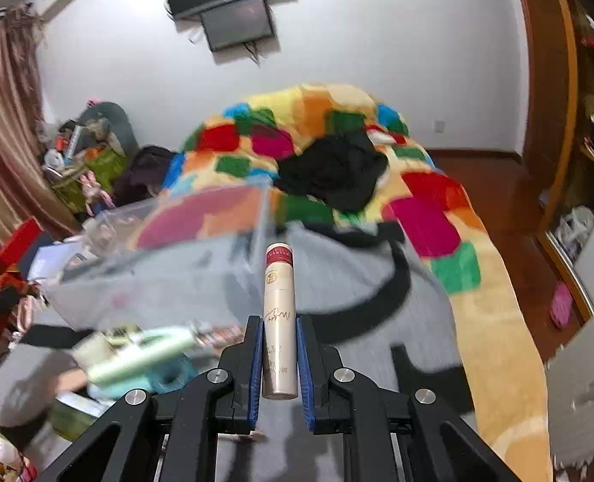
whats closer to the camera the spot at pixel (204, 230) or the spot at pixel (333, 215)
the spot at pixel (204, 230)

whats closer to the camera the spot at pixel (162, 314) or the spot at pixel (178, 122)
the spot at pixel (162, 314)

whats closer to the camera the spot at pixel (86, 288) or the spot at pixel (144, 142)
the spot at pixel (86, 288)

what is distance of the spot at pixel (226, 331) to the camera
19.2 cm

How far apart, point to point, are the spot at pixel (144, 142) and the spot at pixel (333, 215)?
173.1 cm

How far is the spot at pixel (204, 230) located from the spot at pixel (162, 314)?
15.3 cm

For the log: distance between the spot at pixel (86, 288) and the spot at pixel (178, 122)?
176.2 cm

